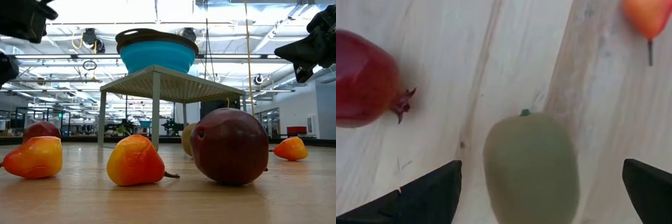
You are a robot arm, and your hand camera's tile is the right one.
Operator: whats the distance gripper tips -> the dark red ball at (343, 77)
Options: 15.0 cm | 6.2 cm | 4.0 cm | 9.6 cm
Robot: 9.6 cm
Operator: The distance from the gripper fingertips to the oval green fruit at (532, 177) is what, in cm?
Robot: 0.8 cm
